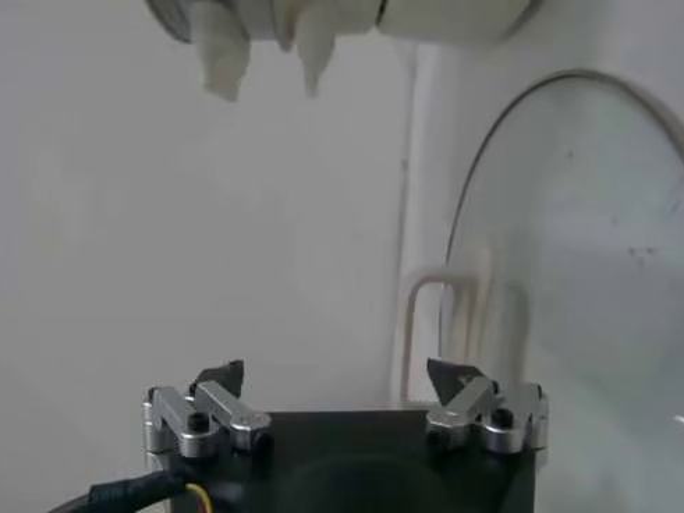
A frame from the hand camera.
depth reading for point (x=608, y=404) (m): 0.189
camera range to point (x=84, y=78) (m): 0.591
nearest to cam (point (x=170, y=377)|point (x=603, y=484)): point (x=603, y=484)
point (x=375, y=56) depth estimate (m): 0.607
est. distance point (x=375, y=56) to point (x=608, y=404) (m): 0.531
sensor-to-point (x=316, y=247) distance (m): 0.644
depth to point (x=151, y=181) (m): 0.620
